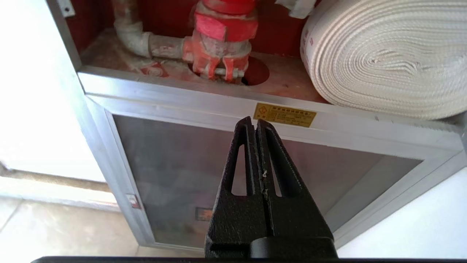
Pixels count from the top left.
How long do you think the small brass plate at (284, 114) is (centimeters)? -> 9.6 centimeters
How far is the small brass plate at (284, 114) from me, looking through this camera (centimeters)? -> 37.0 centimeters
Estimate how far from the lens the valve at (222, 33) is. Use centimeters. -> 32.9 centimeters
